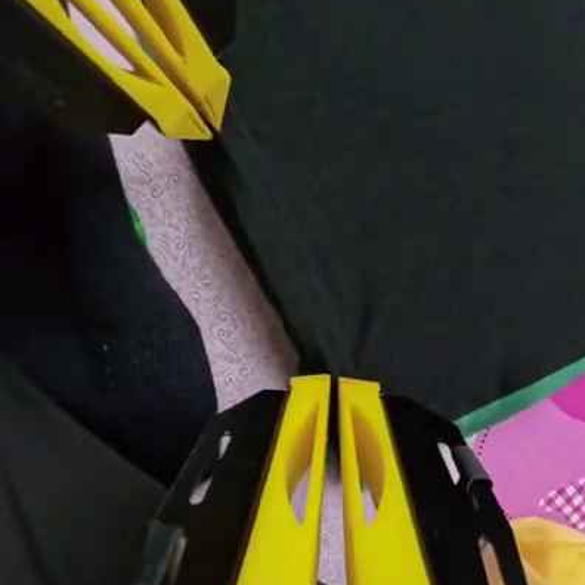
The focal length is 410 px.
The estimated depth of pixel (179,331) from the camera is 23.6 cm.
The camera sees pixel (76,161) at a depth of 21.7 cm.
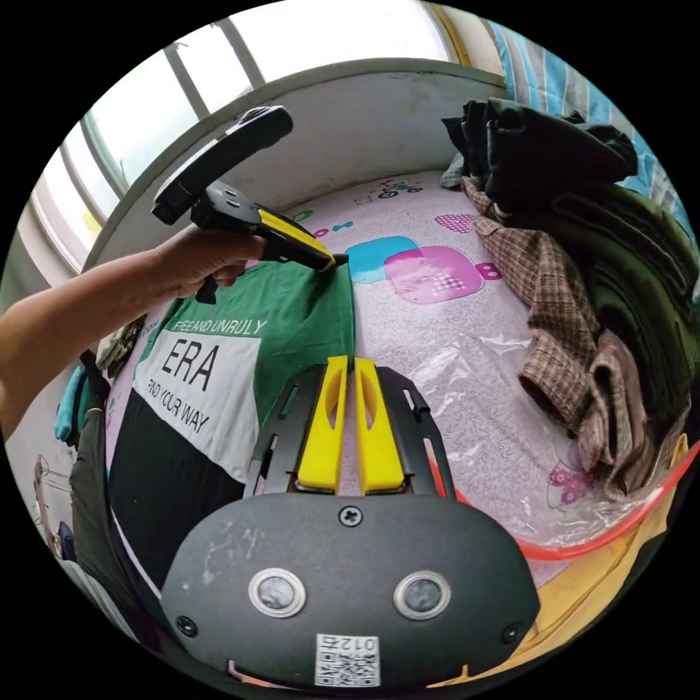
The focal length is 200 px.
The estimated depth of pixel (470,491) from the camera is 15.8 cm.
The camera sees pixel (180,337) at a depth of 45.1 cm.
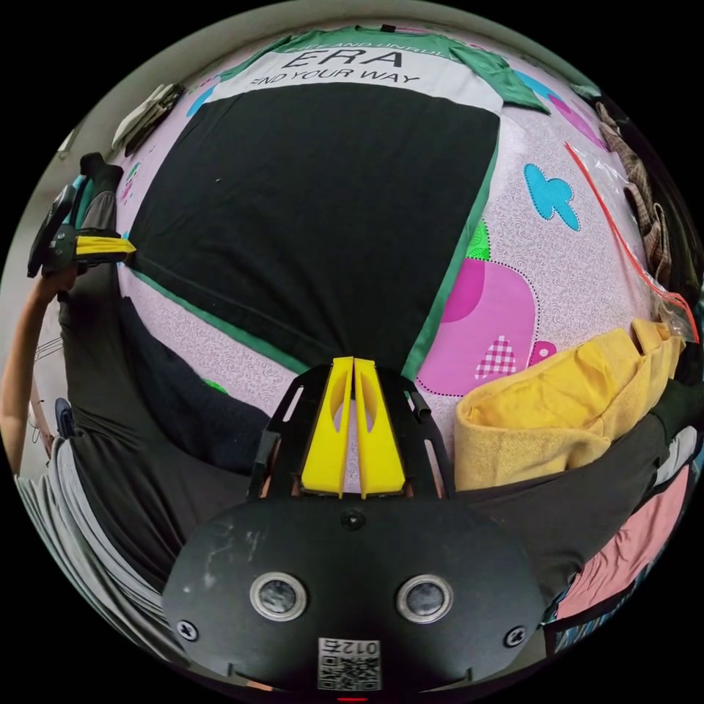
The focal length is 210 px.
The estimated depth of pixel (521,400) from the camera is 16.2 cm.
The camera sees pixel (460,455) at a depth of 17.3 cm.
